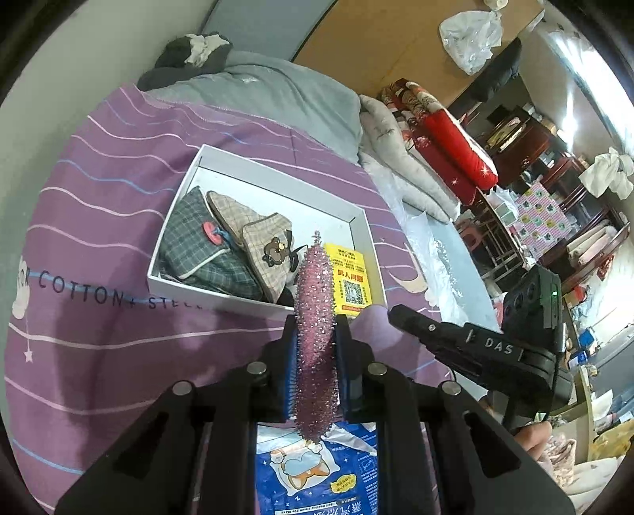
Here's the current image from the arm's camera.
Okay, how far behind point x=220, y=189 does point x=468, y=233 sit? 185.5 cm.
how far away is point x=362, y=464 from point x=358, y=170 52.3 cm.
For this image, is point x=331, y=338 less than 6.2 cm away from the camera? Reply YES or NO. NO.
